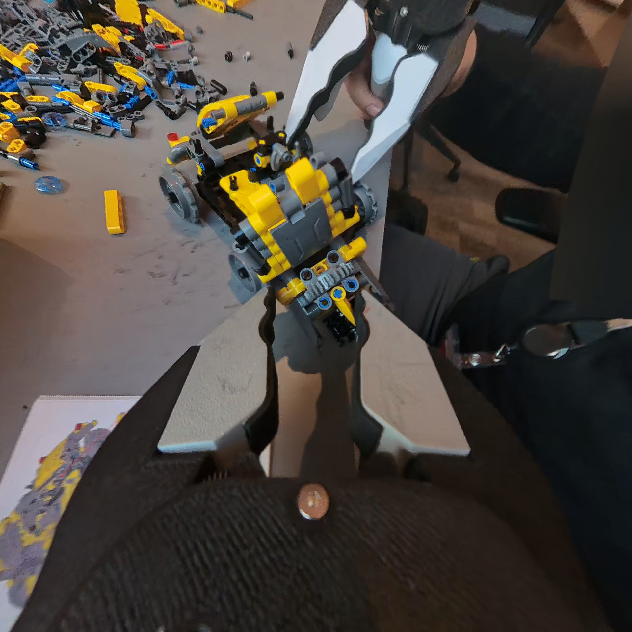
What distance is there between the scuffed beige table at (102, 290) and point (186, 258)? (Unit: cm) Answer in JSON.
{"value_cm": 5.6}

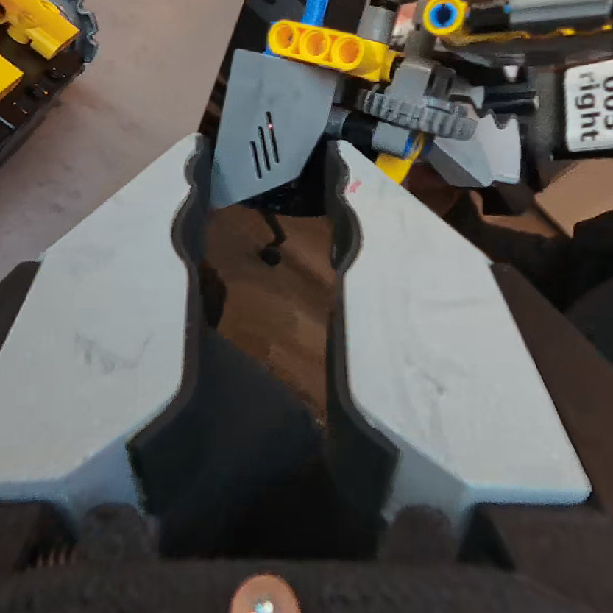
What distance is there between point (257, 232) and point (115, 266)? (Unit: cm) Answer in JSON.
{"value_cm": 171.3}

